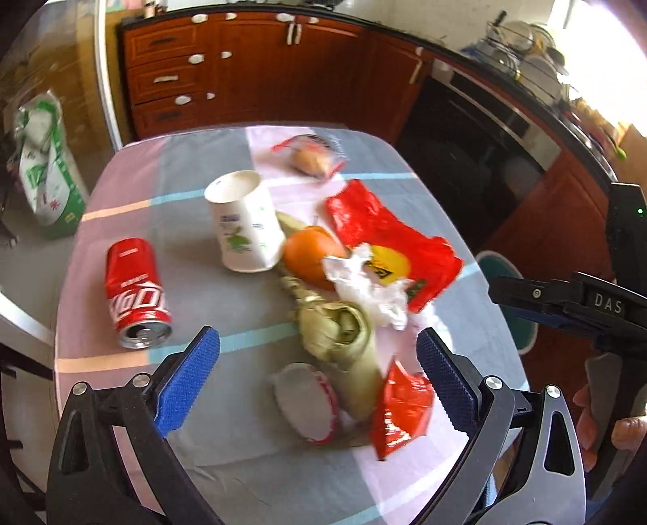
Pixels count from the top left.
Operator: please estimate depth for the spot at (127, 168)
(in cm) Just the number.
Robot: 30.4
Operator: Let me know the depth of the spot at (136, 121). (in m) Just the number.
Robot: 0.893
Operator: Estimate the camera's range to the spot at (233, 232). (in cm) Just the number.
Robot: 20.9
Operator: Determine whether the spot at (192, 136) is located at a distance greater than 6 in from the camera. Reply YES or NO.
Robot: YES
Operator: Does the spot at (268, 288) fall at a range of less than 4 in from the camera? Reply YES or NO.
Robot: NO
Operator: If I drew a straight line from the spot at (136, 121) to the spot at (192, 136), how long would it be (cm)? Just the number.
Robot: 102.9
